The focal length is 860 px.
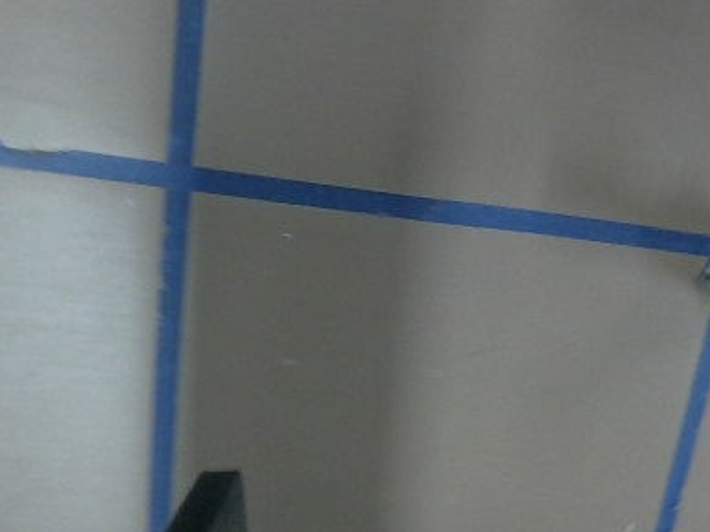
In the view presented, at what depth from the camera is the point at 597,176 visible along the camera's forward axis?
1.145 feet

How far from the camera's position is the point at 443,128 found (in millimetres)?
339

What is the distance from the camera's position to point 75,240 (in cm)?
34.3

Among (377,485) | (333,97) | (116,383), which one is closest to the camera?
(333,97)

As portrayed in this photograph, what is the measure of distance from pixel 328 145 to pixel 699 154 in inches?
6.12

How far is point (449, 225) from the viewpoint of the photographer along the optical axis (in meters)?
0.35

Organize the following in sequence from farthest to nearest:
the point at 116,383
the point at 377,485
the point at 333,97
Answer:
the point at 377,485 > the point at 116,383 > the point at 333,97

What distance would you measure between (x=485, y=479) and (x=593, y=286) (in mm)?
103

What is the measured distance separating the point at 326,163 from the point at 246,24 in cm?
5.9

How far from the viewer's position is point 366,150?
0.34m

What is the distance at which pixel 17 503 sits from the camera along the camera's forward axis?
376 mm

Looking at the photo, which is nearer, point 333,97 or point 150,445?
point 333,97

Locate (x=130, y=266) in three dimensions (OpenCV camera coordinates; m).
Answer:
(-0.088, 0.000, 0.347)

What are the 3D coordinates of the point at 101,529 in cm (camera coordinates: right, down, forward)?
(-11.0, 11.5, 38.3)

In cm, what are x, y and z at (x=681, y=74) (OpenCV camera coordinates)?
(13.2, -7.8, 33.8)

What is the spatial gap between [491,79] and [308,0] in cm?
7.6

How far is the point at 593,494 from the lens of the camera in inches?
15.63

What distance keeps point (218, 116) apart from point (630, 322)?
19.6 cm

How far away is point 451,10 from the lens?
0.33m

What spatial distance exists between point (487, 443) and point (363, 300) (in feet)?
0.30

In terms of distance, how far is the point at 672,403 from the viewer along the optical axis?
1.263 ft

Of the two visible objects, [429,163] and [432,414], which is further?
[432,414]
